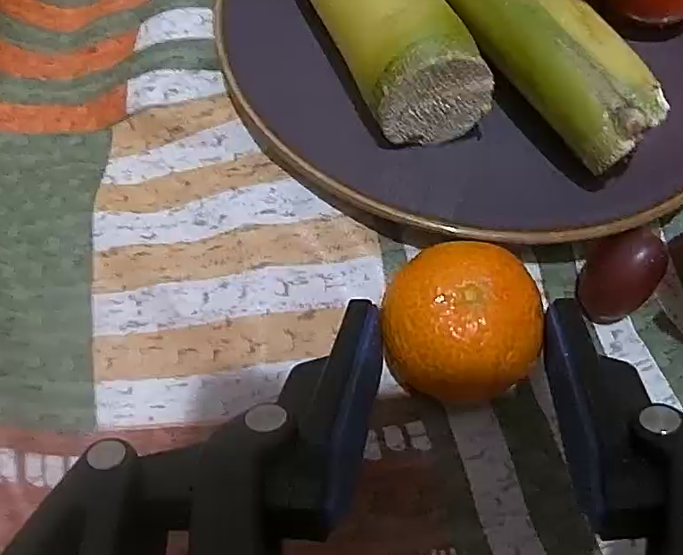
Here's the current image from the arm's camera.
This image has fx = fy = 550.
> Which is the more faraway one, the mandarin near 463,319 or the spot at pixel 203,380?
the spot at pixel 203,380
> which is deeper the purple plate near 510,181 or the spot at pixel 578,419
the purple plate near 510,181
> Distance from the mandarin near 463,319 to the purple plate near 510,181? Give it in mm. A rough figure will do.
approx. 55 millimeters
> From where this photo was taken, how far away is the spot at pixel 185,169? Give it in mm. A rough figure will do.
approx. 158 millimeters
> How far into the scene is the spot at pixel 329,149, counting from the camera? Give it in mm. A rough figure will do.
approx. 143 millimeters
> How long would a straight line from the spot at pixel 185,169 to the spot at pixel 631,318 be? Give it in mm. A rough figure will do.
approx. 136 millimeters
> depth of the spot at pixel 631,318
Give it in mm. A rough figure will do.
approx. 137 millimeters
